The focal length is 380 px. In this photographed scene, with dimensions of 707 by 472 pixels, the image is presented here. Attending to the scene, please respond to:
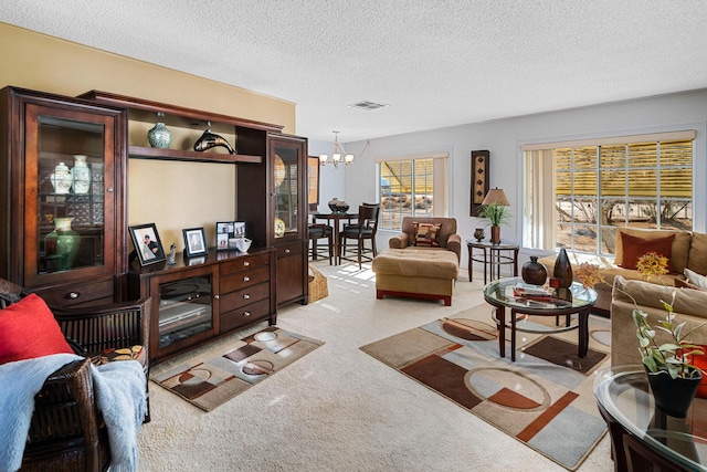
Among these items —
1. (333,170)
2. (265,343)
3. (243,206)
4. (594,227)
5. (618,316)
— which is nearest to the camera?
(618,316)

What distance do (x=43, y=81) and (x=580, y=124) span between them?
5.57 m

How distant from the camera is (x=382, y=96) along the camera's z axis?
432cm

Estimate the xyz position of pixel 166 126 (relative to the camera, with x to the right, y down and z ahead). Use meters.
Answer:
(-1.63, -0.95, 3.27)

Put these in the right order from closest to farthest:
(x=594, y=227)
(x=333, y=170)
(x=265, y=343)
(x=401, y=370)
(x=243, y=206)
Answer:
(x=401, y=370), (x=265, y=343), (x=243, y=206), (x=594, y=227), (x=333, y=170)

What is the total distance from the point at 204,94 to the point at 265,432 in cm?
303

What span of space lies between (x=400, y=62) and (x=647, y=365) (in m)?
2.77

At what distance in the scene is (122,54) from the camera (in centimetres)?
299

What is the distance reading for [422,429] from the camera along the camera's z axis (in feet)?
6.67

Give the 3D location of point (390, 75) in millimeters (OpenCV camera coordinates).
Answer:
(350, -1513, 3557)

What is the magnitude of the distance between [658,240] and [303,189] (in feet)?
12.2

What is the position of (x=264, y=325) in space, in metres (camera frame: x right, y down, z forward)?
(-0.85, 0.86, 3.60)

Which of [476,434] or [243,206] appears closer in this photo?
[476,434]

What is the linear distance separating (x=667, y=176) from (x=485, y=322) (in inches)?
114

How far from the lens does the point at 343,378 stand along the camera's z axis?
2582mm

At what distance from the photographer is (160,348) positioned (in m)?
2.69

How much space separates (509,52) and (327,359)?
2.78 m

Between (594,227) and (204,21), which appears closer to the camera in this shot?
(204,21)

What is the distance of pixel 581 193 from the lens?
16.7 feet

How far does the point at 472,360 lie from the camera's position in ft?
9.35

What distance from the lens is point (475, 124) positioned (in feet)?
19.6

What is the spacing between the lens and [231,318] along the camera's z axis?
316 cm

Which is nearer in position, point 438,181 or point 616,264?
point 616,264
